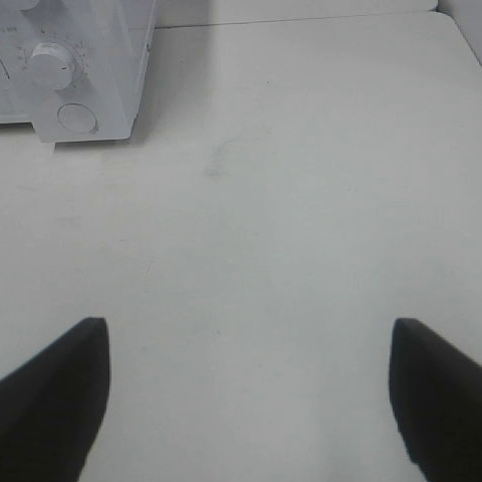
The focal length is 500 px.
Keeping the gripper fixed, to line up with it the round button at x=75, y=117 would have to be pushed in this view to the right.
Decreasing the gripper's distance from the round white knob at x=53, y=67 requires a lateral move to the left.
